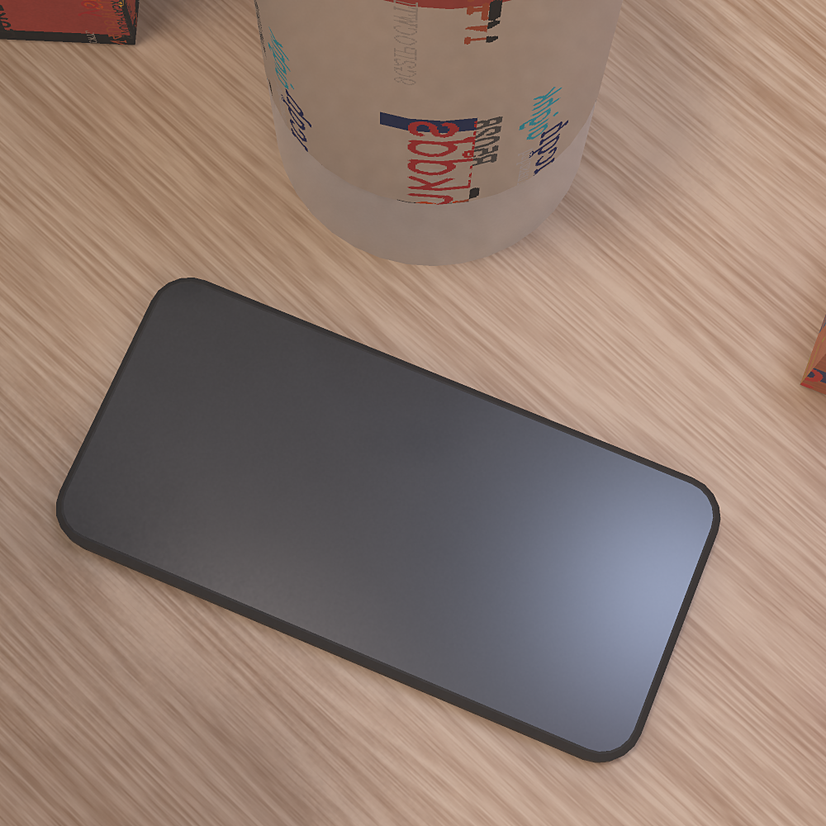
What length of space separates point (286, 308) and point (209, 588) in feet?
0.231

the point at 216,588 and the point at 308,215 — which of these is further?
the point at 308,215

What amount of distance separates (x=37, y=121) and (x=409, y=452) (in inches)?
4.90

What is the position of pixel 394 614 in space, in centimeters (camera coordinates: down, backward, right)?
(4.5, -38.7, -0.4)

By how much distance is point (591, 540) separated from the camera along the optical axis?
1.286ft

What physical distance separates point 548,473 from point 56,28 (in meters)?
0.161

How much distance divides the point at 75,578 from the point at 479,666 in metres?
0.094

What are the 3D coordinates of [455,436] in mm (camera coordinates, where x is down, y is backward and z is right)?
(5, -398, 10)

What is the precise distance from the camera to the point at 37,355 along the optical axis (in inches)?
16.15

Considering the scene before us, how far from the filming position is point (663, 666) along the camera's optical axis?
38.6 cm

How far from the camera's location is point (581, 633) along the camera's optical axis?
38.7 cm

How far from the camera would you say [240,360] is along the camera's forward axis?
40.2 centimetres

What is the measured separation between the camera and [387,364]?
402 mm

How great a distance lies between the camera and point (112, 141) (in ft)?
1.392

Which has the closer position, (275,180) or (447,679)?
(447,679)

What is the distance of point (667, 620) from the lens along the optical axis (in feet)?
1.271
